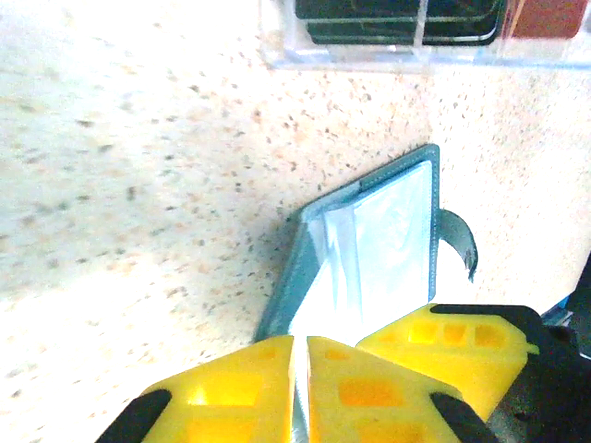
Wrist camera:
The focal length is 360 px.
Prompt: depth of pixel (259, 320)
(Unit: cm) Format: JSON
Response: {"value_cm": 15.2}

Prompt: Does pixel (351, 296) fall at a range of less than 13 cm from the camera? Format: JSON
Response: {"value": false}

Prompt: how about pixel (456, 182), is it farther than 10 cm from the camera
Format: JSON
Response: {"value": true}

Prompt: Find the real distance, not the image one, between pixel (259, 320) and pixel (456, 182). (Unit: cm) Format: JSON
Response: {"value_cm": 14.7}

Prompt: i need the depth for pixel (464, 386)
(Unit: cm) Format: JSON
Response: {"value_cm": 13.4}

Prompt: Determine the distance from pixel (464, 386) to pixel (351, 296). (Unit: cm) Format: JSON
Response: {"value_cm": 6.3}

